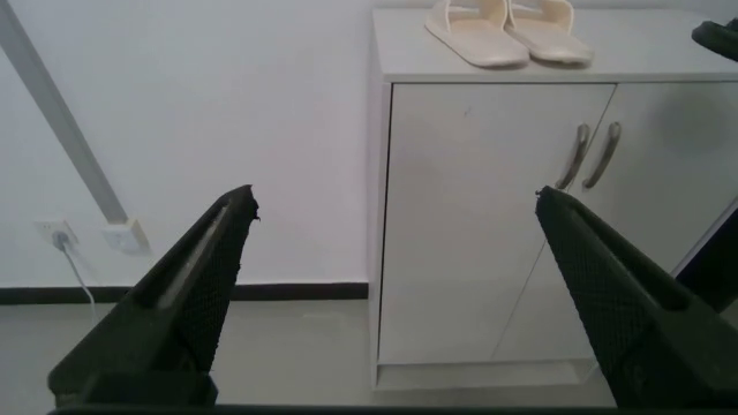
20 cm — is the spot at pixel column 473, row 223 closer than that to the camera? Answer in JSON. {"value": false}
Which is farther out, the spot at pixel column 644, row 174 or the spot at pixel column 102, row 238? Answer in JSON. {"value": "spot at pixel column 102, row 238"}
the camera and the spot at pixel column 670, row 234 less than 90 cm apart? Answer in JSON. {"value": true}
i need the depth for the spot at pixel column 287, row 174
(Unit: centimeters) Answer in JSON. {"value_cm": 73}
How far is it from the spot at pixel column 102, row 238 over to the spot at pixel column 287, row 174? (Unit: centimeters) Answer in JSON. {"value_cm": 46}
